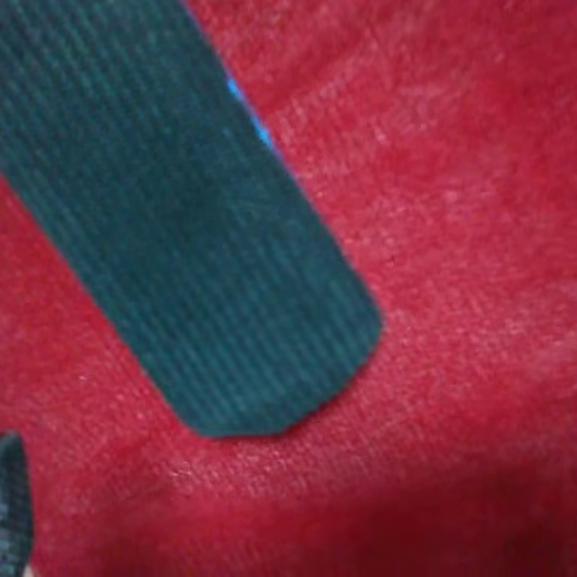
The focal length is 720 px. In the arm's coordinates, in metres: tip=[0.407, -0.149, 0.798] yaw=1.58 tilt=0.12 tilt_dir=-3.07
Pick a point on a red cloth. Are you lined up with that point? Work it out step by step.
Red cloth: at (476, 144)
Where the gripper would land: (304, 370)
Error right in the picture ≈ 0.042 m
Error up in the picture ≈ 0.048 m
Picture right, in the arm's axes = (cos(yaw), sin(yaw)) = (cos(1.58), sin(1.58)) = (-0.009, 1.000)
Picture up, in the arm's axes = (-sin(yaw), cos(yaw)) = (-1.000, -0.009)
Move = error right * picture right + error up * picture up = 0.042 * (-0.009, 1.000) + 0.048 * (-1.000, -0.009) = (-0.048, 0.042) m
New position = tip + move = (0.407, -0.149) + (-0.048, 0.042) = (0.359, -0.107) m
Distance to move = sqrt((-0.048)^2 + 0.042^2) = 0.064 m
Lined up (within 0.02 m)? 0.064 >= 0.02, so no
